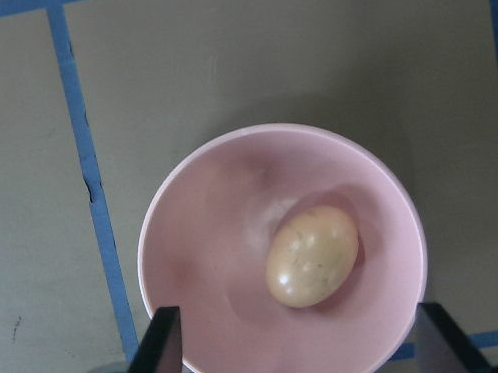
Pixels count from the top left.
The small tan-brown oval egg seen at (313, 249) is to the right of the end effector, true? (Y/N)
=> Y.
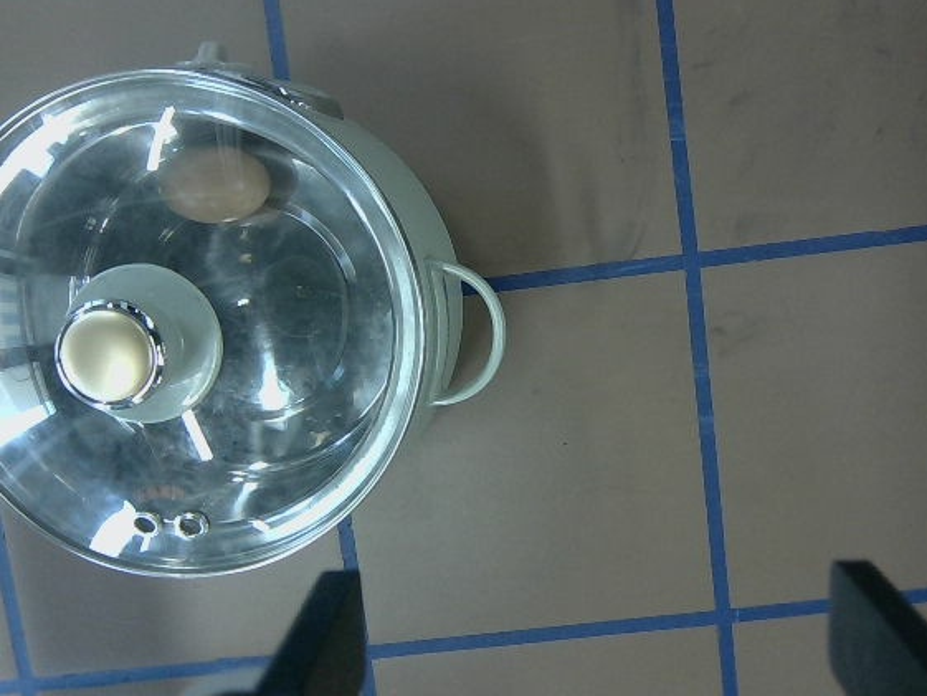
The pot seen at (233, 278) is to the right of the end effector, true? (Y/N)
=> N.
